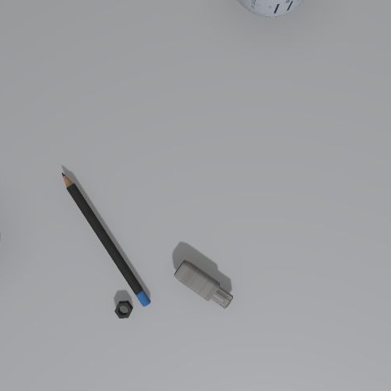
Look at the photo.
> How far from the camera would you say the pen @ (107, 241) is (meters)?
0.401
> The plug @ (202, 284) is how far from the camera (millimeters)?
396
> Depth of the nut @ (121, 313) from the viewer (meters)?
0.411
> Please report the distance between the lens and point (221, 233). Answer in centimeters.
40.4
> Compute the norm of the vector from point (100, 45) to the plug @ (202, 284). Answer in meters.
0.210
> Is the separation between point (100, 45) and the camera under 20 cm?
no
